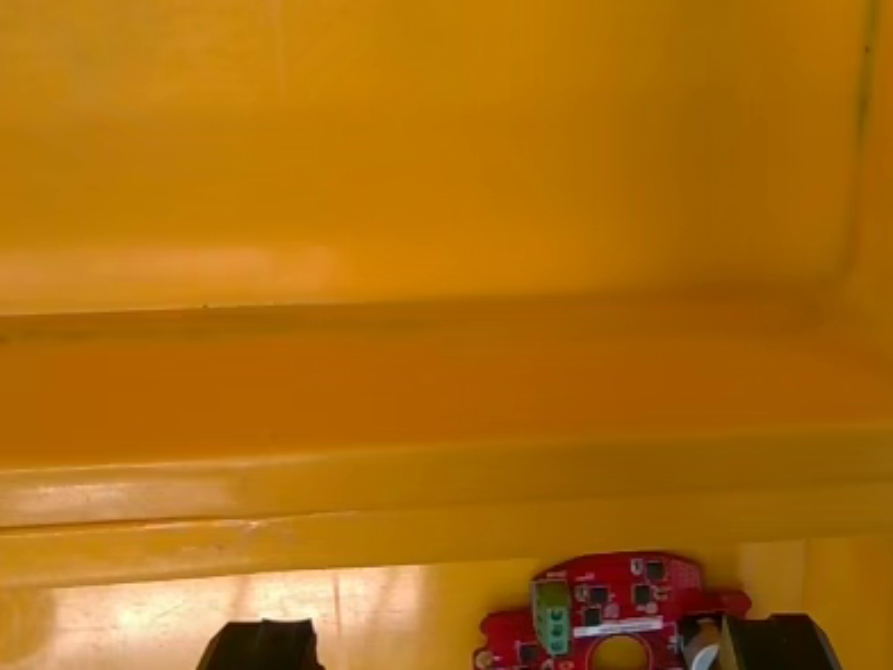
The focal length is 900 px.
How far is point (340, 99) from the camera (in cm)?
22.7
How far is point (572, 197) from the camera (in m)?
0.241
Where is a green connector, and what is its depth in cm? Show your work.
Position in the image: (547, 602)
Edges: (551, 582), (551, 655)
Apparent size = 655 − 582 = 73 px
Physical size ≈ 2.2 cm
Depth = focal length × physical size ÷ apparent size = 900 × 2.2 ÷ 73 = 27.1 cm
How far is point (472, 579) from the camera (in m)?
0.276
